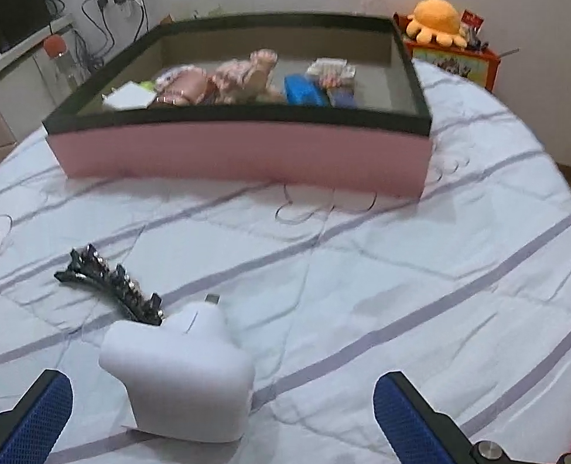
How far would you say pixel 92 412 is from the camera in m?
0.136

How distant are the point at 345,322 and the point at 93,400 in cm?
12.8

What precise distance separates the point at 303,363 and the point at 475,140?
23.9 centimetres

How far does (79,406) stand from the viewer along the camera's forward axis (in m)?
0.138

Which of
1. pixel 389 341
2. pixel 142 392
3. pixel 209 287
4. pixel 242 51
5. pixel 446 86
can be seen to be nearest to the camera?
pixel 142 392

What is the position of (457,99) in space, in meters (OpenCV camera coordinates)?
(0.178, -0.136, 0.320)

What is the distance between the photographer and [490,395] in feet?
0.448

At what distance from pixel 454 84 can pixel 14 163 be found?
476mm

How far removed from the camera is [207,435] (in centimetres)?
11.9

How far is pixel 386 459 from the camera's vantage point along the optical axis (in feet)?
0.401

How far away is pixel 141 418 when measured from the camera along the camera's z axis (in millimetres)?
115

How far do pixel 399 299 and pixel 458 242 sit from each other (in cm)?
5.9

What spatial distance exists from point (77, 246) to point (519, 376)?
27.2 centimetres

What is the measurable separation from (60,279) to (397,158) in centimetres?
21.9

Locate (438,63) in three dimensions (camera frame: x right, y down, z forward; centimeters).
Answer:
(47.0, -50.2, 92.6)

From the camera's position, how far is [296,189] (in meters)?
0.235

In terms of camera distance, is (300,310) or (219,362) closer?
(219,362)

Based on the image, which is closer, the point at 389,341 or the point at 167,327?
the point at 167,327

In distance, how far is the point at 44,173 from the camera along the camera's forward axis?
0.904 feet

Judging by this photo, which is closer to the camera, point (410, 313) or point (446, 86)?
point (410, 313)

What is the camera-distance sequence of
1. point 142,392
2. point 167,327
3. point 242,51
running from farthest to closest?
point 242,51, point 167,327, point 142,392

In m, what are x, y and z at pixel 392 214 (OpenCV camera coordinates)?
(0.066, -0.012, 0.216)

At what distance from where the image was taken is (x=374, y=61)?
0.373m
